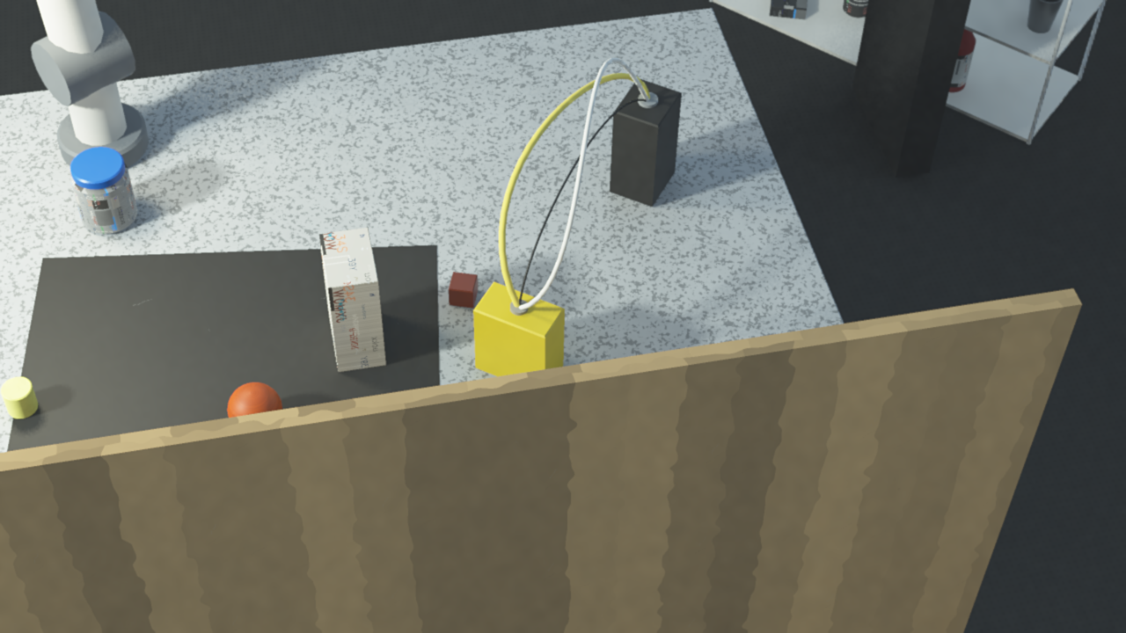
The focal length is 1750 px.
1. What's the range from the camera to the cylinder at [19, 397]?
approx. 2.15 metres
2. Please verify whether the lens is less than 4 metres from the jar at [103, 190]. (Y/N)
Y
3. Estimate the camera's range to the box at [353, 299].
approx. 2.14 metres
